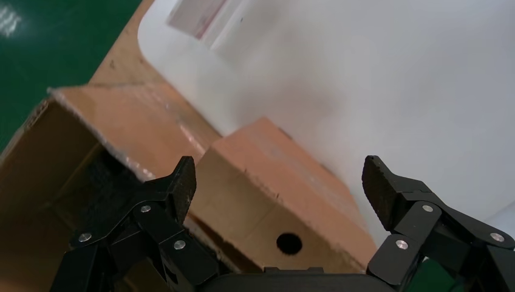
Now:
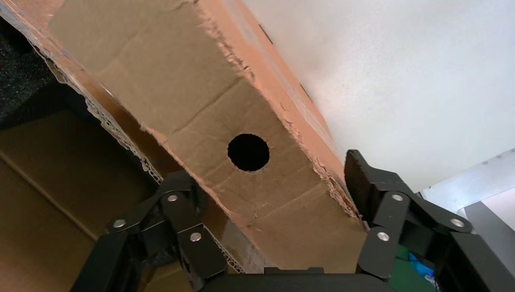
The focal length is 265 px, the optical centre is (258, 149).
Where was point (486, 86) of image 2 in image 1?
[479, 143]
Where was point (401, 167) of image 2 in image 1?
hidden
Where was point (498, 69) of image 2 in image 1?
[484, 129]
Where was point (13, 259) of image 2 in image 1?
out of view
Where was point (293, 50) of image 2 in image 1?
[309, 141]
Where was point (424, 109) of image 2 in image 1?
[431, 169]
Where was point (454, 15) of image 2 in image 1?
[430, 97]
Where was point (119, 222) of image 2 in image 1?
on the gripper
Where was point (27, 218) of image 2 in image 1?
out of view
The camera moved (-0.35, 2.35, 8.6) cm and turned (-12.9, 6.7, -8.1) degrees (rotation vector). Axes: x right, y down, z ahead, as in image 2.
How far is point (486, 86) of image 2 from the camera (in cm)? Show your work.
Match in image 1: (479, 143)
Lens distortion: small
Corrected for the turn = (479, 143) rotated by (12.9, -6.7, 8.1) degrees = (437, 113)
Shift in x = 437 - 486 = -49 px
Pixels from centre = 437 - 258 = 179 px
Depth = (focal length · move right - pixels from centre · move ahead) / shift = (265 · (-0.35) - 179 · 8.6) / (-49) = (-92.75 - 1539.4) / (-49) = -1632.15 / (-49) = 33.3 cm
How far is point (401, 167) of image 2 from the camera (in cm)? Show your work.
Match in image 1: hidden, so can't triangulate
Depth ≈ 40.4 cm
